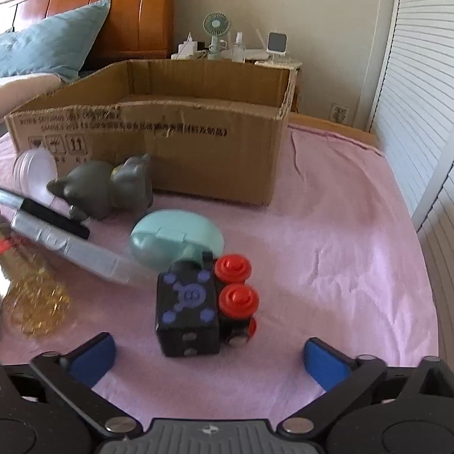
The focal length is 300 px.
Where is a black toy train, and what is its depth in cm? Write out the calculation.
Location: (205, 307)
Edge pixels: (156, 306), (258, 300)
Span in pixels = √((258 − 156)² + (306 − 300)²) = 102 px
True span ≈ 4.8 cm
Distance = focal length × true span / span in pixels = 300 × 4.8 / 102 = 14.1 cm
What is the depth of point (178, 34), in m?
0.960
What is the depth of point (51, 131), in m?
0.212
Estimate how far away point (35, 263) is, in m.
0.139
